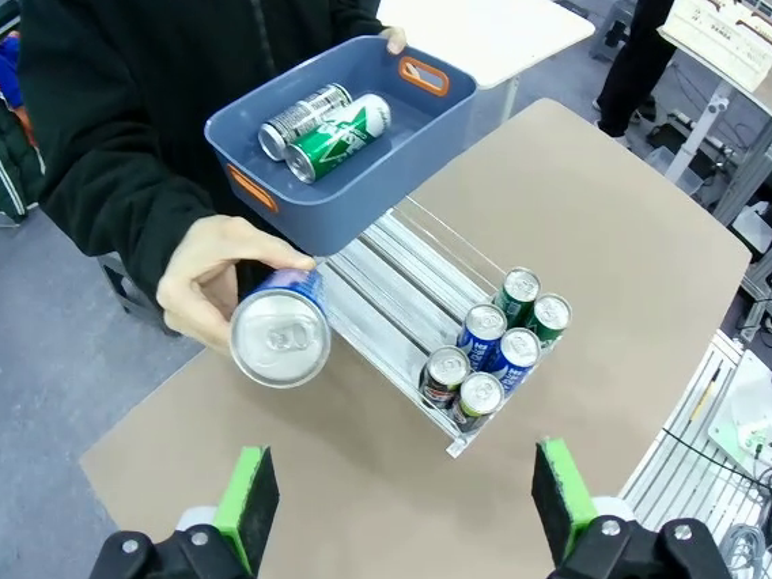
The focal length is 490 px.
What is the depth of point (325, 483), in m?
0.630
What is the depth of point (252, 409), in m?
0.671
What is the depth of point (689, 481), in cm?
77.4
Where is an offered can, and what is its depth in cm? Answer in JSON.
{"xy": [356, 125], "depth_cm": 53.7}
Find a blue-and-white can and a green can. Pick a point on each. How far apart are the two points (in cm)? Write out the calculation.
Blue-and-white can: at (517, 356), depth ≈ 58.0 cm
Green can: at (519, 290), depth ≈ 62.7 cm
Offset in the image plane ≈ 8.3 cm
Depth offset = 62.7 − 58.0 = 4.7 cm
Distance = √(offset in the image plane² + depth offset²) = √(8.3² + 4.7²) = 9.5 cm
